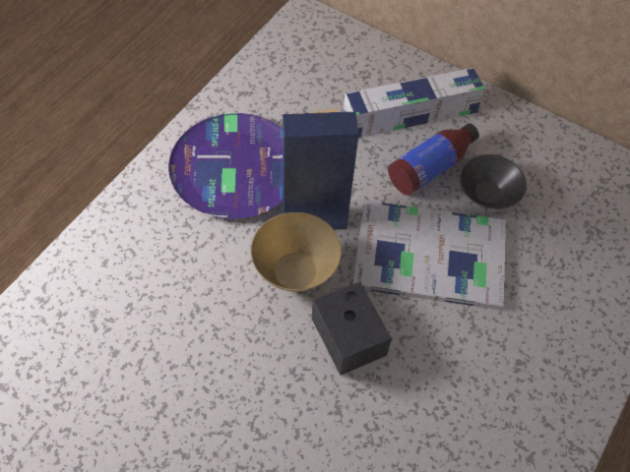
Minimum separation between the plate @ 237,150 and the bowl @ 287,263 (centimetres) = 5.9 centimetres
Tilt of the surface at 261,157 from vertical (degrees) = 90 degrees
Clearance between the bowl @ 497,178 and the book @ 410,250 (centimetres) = 1.5 centimetres
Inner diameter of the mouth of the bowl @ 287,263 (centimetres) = 12.5 centimetres
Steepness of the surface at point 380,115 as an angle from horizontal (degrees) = 89 degrees
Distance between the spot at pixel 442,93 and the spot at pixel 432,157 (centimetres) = 12.7 centimetres
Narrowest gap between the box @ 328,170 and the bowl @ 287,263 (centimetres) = 0.8 centimetres
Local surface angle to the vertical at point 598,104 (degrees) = 0 degrees
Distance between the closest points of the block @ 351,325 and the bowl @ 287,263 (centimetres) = 1.6 centimetres
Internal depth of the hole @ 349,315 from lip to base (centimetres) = 0.9 centimetres
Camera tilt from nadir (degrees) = 32 degrees
